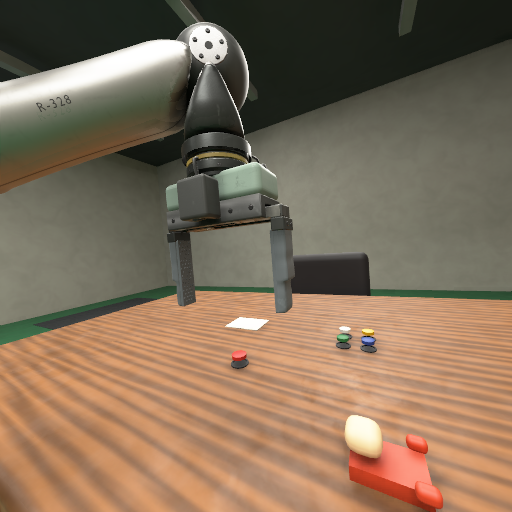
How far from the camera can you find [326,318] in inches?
31.28

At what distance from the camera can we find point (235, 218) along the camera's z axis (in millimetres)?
191

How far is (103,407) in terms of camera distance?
0.413 meters

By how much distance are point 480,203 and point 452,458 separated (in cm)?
539.4

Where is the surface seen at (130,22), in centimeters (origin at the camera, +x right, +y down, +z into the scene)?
(-166.8, -310.4, 287.4)

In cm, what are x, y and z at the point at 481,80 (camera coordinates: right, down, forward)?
(394.3, -306.9, 378.1)

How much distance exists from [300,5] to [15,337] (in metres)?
6.406

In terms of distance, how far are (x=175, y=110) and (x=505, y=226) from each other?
570.6 centimetres

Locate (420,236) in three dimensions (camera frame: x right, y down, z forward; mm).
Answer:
(3299, -391, 4335)

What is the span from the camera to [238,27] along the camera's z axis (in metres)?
3.051

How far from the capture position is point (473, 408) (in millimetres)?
342

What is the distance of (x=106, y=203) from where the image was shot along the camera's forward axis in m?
6.102

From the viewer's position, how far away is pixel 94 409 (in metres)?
0.409

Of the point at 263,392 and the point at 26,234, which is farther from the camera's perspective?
the point at 26,234

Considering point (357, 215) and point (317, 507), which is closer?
point (317, 507)

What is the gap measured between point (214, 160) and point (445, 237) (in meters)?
5.419

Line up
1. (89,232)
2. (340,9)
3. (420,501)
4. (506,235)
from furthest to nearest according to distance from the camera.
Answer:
(89,232) > (506,235) > (340,9) > (420,501)

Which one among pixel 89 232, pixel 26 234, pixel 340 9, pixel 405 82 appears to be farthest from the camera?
pixel 89 232

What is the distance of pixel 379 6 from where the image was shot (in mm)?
2923

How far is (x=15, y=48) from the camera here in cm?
309.6

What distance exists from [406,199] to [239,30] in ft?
13.481

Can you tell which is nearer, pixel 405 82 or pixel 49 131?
pixel 49 131

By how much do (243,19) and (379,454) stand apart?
4396 millimetres
